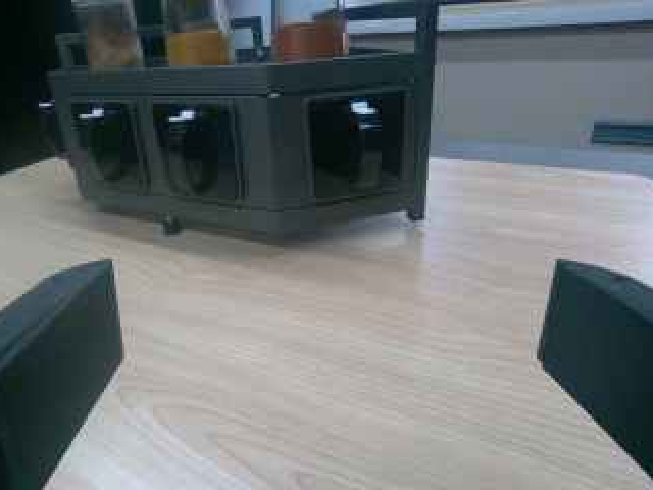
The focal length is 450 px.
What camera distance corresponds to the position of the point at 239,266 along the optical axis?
404 mm

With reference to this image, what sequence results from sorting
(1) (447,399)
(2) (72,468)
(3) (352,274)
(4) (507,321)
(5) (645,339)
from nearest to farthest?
(5) (645,339), (2) (72,468), (1) (447,399), (4) (507,321), (3) (352,274)

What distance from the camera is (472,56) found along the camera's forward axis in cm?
157.0

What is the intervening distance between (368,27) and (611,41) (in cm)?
76.9

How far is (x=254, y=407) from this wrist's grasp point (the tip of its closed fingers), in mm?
171

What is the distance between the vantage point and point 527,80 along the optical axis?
1.534 meters

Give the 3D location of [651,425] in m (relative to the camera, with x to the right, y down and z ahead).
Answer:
(0.052, 0.029, 0.075)

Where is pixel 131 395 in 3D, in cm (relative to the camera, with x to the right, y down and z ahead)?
(-11.9, 9.2, 26.3)

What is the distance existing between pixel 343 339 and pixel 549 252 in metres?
0.215

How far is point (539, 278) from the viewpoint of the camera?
1.203ft

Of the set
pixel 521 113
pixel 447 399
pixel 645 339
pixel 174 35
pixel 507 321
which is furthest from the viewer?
pixel 521 113

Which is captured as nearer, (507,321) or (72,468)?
(72,468)

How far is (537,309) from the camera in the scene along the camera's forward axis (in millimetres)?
331

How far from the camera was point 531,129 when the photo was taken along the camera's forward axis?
1.597m

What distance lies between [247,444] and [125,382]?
97 millimetres

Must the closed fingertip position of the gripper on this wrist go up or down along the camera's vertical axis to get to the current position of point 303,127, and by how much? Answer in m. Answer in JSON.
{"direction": "up", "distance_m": 0.105}

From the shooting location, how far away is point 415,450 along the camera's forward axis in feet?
0.745

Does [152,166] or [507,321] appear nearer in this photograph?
[507,321]

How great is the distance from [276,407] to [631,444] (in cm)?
20.1

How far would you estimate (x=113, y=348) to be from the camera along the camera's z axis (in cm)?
8.6

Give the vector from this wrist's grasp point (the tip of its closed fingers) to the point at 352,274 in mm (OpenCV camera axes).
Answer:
(21, 19, 271)

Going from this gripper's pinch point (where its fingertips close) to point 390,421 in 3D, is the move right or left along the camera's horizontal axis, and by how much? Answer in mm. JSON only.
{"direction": "right", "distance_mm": 34}

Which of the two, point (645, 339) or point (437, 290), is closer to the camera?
point (645, 339)

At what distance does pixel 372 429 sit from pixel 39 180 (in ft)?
2.280

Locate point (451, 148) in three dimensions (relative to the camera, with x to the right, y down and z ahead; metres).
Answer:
(0.476, -0.371, 1.745)

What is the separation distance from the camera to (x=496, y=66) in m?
1.554

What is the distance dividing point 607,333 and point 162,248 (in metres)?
0.425
